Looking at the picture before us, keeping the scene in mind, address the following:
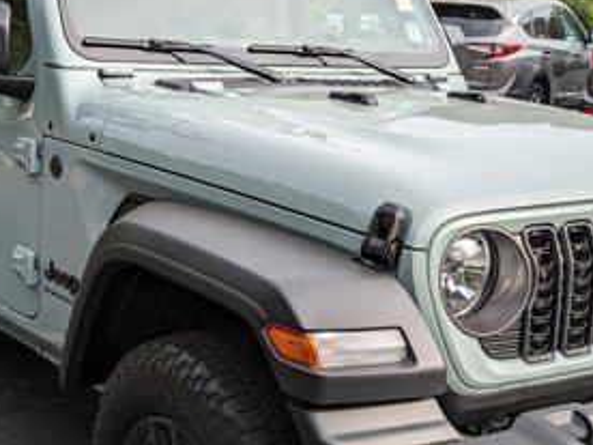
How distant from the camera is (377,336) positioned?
210 cm

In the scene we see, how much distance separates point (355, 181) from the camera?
2317 millimetres

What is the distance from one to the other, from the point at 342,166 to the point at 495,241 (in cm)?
38

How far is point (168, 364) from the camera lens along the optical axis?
2.37 meters

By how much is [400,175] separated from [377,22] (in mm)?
1788

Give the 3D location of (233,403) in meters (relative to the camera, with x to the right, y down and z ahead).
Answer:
(-0.13, 0.38, 2.22)

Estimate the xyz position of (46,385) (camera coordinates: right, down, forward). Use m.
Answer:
(-1.06, 0.69, 4.44)

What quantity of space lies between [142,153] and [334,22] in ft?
4.24

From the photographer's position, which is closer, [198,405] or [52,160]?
[198,405]

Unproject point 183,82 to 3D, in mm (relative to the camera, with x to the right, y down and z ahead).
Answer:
(-332, -410, 3132)

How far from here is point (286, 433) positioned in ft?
7.24

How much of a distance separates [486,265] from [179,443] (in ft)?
2.70

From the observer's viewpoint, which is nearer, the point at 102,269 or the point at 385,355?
the point at 385,355

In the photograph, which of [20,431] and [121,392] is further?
[20,431]

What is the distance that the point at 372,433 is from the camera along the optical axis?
6.78 feet

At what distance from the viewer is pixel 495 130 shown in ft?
9.34

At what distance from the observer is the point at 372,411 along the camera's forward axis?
210 centimetres

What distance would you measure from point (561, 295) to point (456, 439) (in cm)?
44

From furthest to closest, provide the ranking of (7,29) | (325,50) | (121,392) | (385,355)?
(325,50), (7,29), (121,392), (385,355)

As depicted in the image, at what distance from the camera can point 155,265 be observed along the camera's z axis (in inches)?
96.7

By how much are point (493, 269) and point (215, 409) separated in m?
0.67

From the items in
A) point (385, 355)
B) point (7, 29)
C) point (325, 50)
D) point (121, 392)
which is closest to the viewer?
point (385, 355)

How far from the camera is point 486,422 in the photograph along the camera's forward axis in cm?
229
